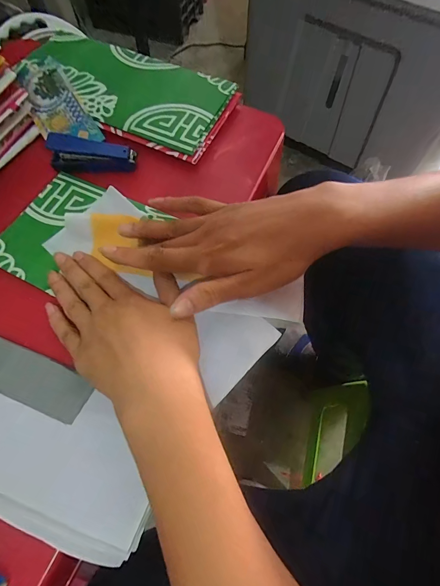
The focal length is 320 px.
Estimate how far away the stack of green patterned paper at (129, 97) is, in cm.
39.5
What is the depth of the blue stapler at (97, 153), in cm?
36.3
